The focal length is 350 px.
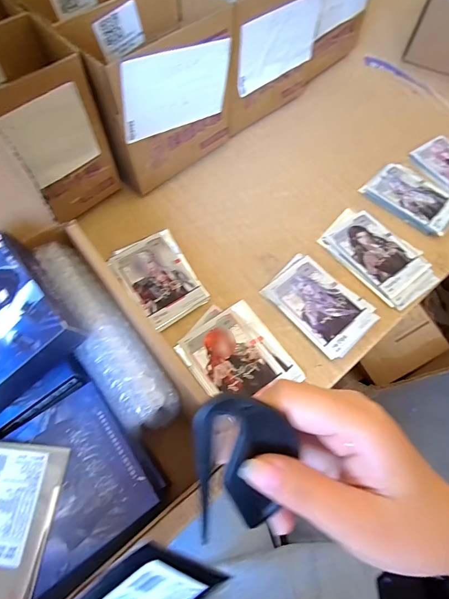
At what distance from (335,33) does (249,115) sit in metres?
0.179

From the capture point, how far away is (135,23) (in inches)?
14.16

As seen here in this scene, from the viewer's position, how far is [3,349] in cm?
22.6

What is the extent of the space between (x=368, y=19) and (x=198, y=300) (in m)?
0.721

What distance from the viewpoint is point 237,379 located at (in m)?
0.328

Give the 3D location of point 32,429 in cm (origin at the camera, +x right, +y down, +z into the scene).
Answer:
(-13.8, 9.4, 24.9)

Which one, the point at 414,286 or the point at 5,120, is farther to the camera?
the point at 414,286

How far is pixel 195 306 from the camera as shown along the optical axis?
36.1 centimetres

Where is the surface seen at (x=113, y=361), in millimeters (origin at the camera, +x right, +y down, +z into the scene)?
(-80, 45, 250)

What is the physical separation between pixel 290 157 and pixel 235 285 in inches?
8.49

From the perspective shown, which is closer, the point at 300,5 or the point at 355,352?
the point at 355,352

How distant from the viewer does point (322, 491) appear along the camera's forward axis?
0.140 m

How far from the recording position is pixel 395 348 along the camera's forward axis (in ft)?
2.176

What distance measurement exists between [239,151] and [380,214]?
19.8 centimetres

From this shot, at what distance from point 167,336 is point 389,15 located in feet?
2.424

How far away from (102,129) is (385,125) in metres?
0.397

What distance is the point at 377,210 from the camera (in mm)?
430

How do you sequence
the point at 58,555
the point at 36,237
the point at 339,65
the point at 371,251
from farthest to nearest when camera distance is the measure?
the point at 339,65
the point at 371,251
the point at 36,237
the point at 58,555

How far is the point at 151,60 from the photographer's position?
310mm

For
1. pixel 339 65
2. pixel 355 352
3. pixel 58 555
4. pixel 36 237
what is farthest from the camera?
pixel 339 65

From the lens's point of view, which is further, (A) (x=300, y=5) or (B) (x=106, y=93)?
(A) (x=300, y=5)

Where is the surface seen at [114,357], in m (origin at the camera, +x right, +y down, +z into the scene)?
(-0.080, 0.042, 0.251)

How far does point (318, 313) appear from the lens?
1.184ft
